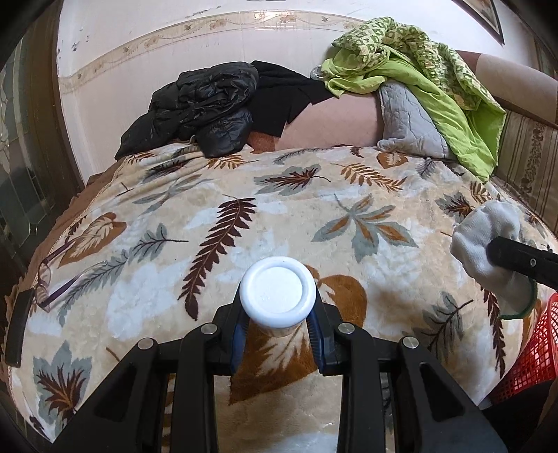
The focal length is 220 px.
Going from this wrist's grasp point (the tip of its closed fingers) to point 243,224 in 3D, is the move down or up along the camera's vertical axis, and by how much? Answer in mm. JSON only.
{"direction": "up", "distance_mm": 46}

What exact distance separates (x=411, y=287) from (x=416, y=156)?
0.55 meters

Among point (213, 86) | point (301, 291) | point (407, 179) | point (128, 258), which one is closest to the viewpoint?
point (301, 291)

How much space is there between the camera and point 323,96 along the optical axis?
61.1 centimetres

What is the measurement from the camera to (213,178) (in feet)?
1.44

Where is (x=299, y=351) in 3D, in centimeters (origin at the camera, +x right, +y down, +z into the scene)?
(1.8, 9.9, 15.9)

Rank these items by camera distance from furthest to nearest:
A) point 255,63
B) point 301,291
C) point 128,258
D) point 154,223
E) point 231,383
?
point 255,63, point 154,223, point 128,258, point 231,383, point 301,291

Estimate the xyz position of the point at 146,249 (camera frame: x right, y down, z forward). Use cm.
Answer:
(-17.9, 2.3, 25.3)

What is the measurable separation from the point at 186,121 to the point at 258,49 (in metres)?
0.49

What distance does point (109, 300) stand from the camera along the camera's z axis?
0.19 metres

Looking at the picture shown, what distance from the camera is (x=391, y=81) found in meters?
0.56

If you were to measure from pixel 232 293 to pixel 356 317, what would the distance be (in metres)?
0.13

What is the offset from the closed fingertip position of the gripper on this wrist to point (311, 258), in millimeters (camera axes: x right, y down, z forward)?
(39, -3, 122)

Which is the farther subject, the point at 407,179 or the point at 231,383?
the point at 407,179

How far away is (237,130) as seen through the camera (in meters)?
0.56

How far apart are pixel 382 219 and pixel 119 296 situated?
0.38 m

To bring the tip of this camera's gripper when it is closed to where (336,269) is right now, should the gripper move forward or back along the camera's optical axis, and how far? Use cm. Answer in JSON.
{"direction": "forward", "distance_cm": 10.4}

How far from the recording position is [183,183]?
43.3 centimetres

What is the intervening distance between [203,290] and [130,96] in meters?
0.98

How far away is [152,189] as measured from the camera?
16.61 inches

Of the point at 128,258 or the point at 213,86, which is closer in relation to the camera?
the point at 128,258

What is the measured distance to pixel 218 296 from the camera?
0.21m

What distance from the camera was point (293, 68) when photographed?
0.73 metres

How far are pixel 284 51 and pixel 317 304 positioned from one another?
99.4cm

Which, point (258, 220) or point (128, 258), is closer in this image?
point (128, 258)

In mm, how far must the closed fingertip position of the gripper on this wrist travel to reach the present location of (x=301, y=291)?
52

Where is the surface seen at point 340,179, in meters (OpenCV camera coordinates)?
(0.128, -0.110, 0.421)
